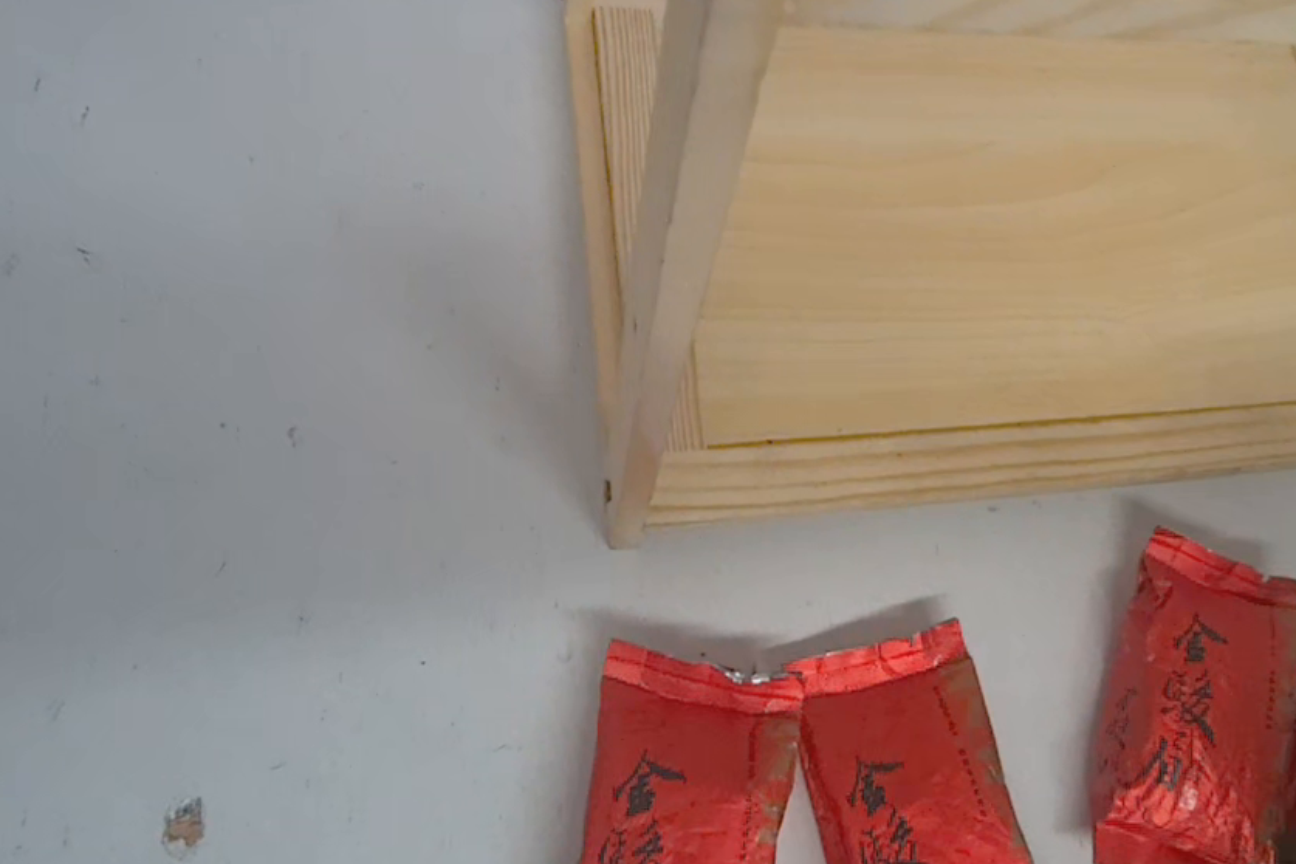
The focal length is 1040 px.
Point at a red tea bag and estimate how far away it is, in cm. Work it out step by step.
Pixel: (1189, 768)
Edge pixels: (1105, 704), (1290, 731)
Size in pixels = sqrt((1290 - 1105)**2 + (731 - 704)**2) = 187 px
True size ~ 5.3 cm
Depth = focal length * true size / size in pixels = 1040 * 5.3 / 187 = 29.5 cm
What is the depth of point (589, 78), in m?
0.342
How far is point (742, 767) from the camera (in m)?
0.271
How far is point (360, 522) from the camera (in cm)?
29.1
